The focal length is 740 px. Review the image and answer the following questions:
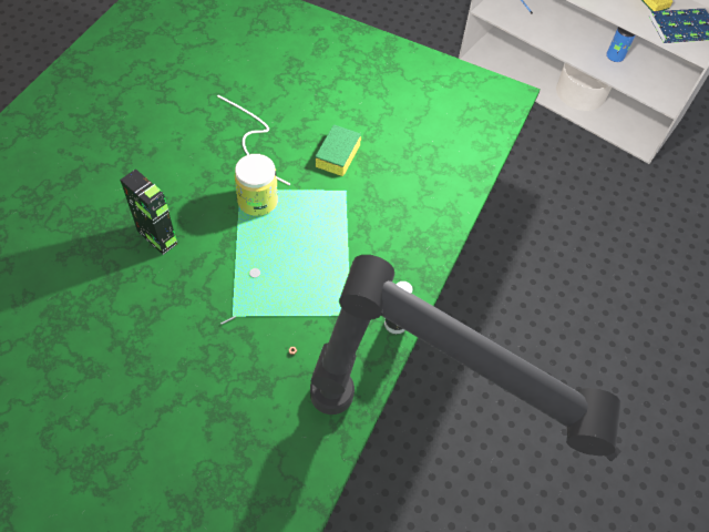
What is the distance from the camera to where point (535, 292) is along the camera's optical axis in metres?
2.389

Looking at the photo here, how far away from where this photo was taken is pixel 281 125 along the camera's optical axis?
169.1 centimetres

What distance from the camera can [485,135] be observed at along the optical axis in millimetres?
1709

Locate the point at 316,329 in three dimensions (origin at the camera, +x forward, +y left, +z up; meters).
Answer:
(1.418, 0.074, -0.123)

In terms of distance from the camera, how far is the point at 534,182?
2633 millimetres

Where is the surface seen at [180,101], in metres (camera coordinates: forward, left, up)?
(1.714, 0.406, 0.383)

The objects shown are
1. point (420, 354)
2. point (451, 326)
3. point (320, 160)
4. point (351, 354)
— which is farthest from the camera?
point (420, 354)

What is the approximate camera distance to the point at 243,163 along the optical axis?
4.868 feet

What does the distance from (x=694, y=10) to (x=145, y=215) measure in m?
1.983

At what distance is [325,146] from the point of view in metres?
1.616

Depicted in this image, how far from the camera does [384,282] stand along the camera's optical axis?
98.2cm

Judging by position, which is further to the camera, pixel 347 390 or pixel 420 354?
pixel 420 354

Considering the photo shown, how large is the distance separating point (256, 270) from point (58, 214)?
1.433 feet

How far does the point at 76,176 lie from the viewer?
158.1cm

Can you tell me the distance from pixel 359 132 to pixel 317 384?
0.682 m

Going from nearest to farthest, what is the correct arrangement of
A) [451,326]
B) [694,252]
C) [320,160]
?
[451,326] → [320,160] → [694,252]

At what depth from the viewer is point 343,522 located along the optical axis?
6.467 ft

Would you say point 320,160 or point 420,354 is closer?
point 320,160

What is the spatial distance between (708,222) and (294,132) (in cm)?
165.1

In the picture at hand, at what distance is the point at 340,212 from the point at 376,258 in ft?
1.938

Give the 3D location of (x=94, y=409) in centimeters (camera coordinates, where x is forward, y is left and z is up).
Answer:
(131.0, 46.2, -25.5)

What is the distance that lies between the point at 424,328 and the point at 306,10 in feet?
3.997
